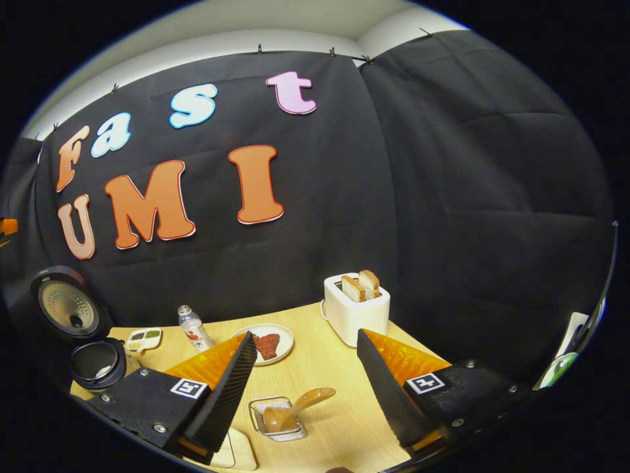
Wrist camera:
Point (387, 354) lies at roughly 4.0 inches from the camera.
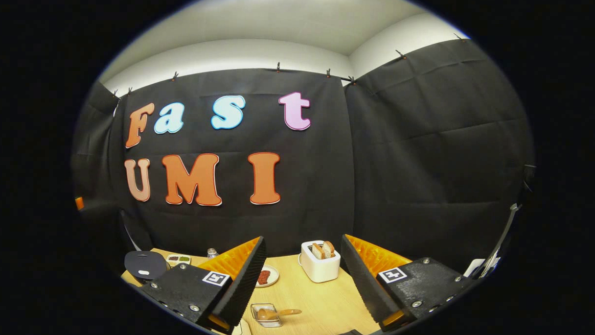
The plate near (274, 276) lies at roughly 21.6 inches from the camera.
